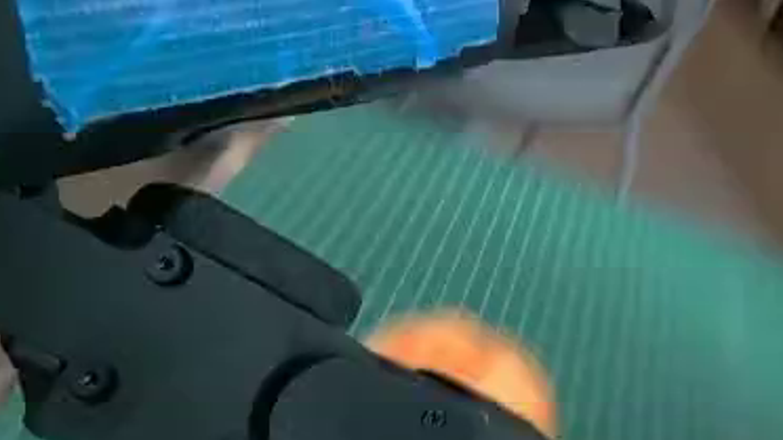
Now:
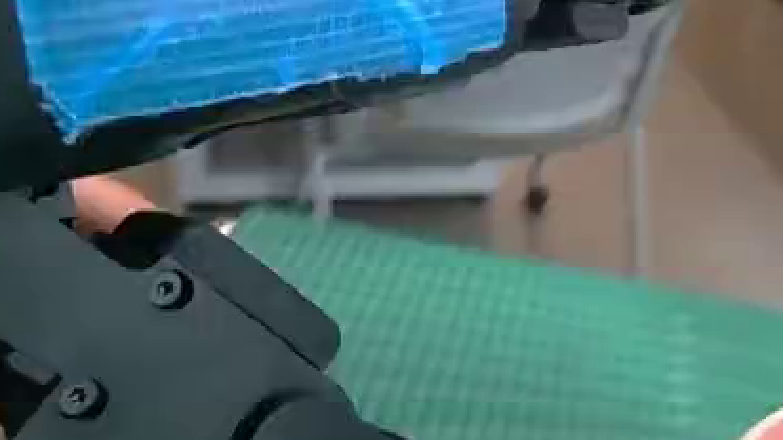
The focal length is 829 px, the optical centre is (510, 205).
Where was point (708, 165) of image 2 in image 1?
[684, 186]
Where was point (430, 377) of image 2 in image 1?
[497, 277]
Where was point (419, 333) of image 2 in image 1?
[485, 237]
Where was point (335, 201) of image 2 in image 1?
hidden
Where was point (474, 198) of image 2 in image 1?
hidden
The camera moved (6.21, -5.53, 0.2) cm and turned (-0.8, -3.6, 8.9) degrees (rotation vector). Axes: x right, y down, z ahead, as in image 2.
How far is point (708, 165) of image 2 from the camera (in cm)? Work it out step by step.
Match in image 1: (684, 186)
Lens distortion: small
Without the rotation = (684, 186) rotated by (0.8, 3.6, -8.9) degrees = (733, 143)
Disparity in x = 733 − 708 = 25 px
Pixels from centre = 733 − 510 = 223 px
Depth = (focal length × move right − pixels from centre × move ahead) / disparity = (829 × 6.21 − 223 × 0.2) / 25 = (5148.09 − 44.6) / 25 = 5103.49 / 25 = 204.1 cm
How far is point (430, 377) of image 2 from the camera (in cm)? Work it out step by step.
Match in image 1: (497, 277)
Lens distortion: small
Without the rotation = (497, 277) rotated by (0.8, 3.6, -8.9) degrees = (559, 263)
Disparity in x = 559 − 430 = 129 px
Pixels from centre = 559 − 510 = 49 px
Depth = (focal length × move right − pixels from centre × move ahead) / disparity = (829 × 6.21 − 49 × 0.2) / 129 = (5148.09 − 9.8) / 129 = 5138.29 / 129 = 39.8 cm
